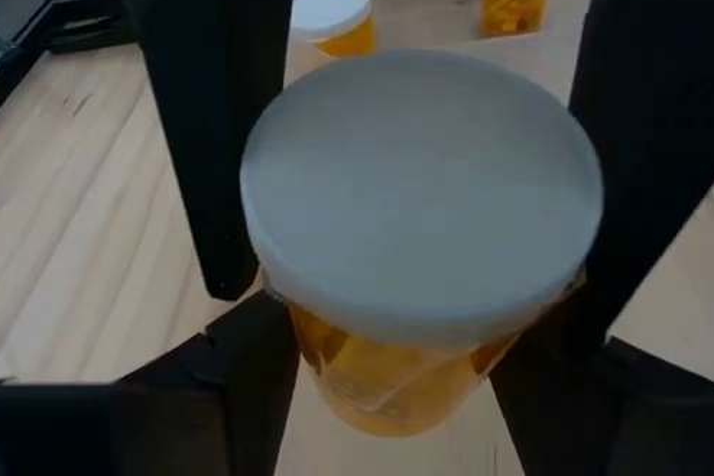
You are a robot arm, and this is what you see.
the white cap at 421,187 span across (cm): 4.6
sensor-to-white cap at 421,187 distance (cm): 6.1
